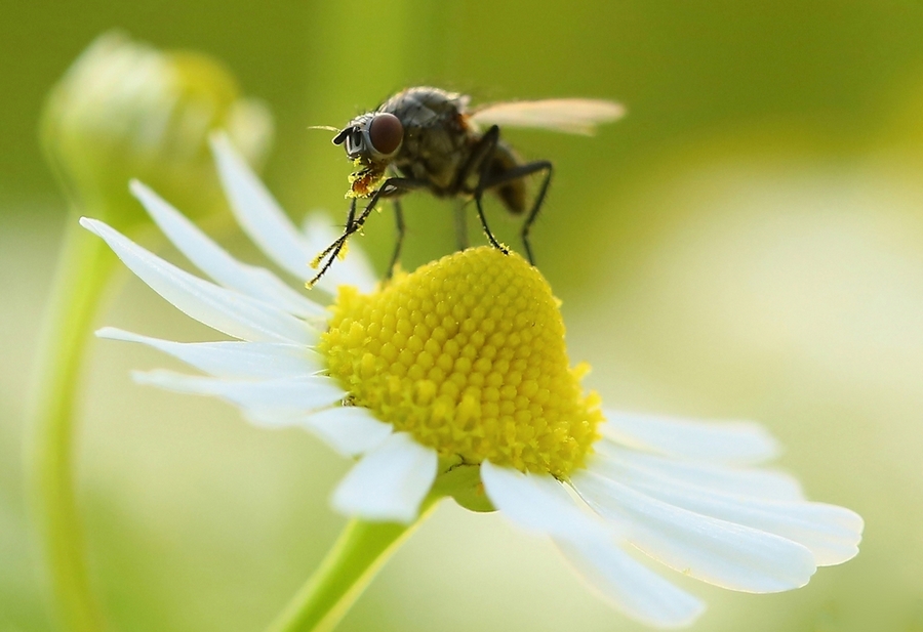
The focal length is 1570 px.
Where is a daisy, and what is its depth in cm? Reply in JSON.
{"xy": [481, 409], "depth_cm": 3.4}
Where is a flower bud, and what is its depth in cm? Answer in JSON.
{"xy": [146, 125], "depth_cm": 4.7}
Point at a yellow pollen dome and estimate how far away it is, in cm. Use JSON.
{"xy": [467, 362], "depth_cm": 3.5}
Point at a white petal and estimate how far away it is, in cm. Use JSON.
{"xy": [764, 515], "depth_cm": 3.5}
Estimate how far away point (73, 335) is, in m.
0.043
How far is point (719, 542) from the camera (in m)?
0.033
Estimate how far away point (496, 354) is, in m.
0.035
